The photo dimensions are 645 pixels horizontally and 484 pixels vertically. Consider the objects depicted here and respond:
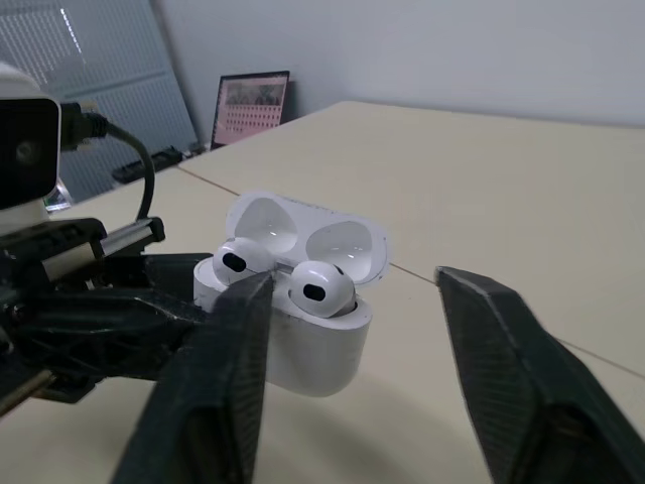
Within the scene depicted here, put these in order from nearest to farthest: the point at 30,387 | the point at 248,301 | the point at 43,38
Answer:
the point at 248,301, the point at 30,387, the point at 43,38

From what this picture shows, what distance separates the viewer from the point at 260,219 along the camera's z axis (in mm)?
119

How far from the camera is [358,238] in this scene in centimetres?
11.4

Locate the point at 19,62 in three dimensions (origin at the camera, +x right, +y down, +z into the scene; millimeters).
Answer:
(-918, -546, 1160)

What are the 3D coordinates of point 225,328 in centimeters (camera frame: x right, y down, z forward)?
(-1.8, 1.5, 7.0)

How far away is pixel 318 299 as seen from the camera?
0.330 feet

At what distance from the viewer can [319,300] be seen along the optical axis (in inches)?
3.94

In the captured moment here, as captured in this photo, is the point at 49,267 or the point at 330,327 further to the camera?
the point at 49,267

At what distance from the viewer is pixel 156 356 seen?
0.340 feet

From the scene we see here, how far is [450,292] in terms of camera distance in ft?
0.32

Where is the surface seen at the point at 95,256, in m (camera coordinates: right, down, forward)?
(-0.088, 0.005, 0.149)

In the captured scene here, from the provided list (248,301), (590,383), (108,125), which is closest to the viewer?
(590,383)

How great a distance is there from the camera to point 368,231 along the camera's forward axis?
0.11 meters

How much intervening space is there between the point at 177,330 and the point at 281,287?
29 millimetres

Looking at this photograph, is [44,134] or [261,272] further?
[44,134]

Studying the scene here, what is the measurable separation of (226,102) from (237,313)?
1190 millimetres

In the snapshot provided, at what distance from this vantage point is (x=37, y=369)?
0.400 feet

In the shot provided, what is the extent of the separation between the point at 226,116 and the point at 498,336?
1.20 m

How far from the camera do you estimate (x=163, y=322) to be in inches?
4.01

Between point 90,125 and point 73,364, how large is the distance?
106mm

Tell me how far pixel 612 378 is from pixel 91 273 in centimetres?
25.9

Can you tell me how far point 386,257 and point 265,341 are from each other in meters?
0.04

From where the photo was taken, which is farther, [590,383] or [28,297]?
[28,297]
